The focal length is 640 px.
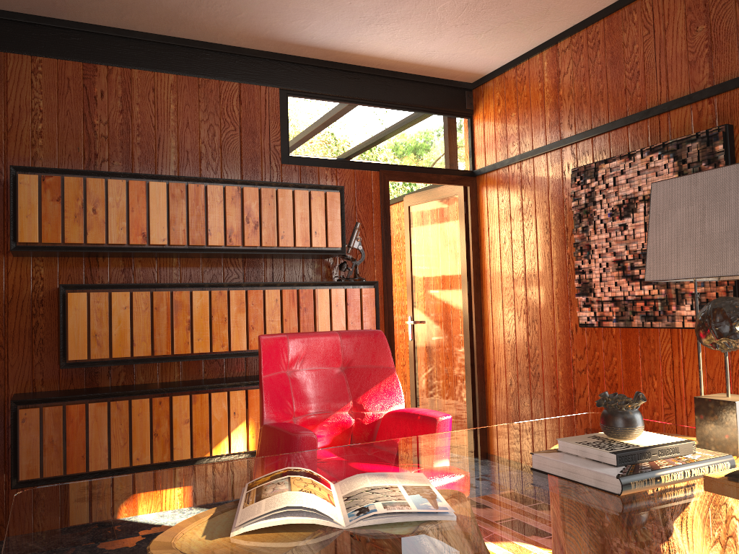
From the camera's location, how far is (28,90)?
321cm

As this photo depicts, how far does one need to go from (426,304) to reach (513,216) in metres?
1.03

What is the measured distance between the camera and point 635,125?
3.20 metres

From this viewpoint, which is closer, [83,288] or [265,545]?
[265,545]

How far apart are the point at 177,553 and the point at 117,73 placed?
2.96 m

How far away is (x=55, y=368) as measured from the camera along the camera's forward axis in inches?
126

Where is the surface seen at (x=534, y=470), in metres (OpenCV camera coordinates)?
(0.40, 0.47, 1.56)

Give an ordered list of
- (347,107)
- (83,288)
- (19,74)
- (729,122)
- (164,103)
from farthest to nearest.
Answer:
(347,107)
(164,103)
(19,74)
(83,288)
(729,122)

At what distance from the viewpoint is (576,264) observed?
3.48 m

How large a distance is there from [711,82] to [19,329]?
3.43m

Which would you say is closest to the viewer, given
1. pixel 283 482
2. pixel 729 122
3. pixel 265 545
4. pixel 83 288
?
pixel 265 545

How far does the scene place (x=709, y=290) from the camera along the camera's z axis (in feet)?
9.09

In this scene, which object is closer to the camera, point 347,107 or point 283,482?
point 283,482

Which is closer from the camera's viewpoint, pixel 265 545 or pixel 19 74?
pixel 265 545

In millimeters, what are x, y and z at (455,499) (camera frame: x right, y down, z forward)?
(181, 468, 1346)

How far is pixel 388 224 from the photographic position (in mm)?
4071

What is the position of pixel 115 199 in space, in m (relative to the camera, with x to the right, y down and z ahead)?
(-1.21, -0.37, 3.06)

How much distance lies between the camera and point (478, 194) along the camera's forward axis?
4374 mm

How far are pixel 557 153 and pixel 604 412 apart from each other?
2.41 meters

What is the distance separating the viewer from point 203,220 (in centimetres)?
324

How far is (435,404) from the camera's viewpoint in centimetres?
467

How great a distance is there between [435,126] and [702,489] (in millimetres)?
3302

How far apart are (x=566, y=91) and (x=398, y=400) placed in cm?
211
